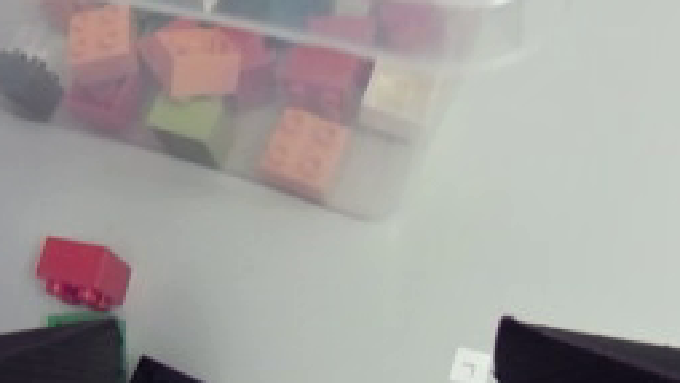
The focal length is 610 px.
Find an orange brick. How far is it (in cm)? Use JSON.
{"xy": [306, 143], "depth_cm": 21.5}
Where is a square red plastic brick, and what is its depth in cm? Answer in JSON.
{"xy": [81, 271], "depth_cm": 24.3}
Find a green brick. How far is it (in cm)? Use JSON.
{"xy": [188, 124], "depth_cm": 23.7}
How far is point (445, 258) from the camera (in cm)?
26.9
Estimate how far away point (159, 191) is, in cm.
29.1
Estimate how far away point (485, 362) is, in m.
0.248
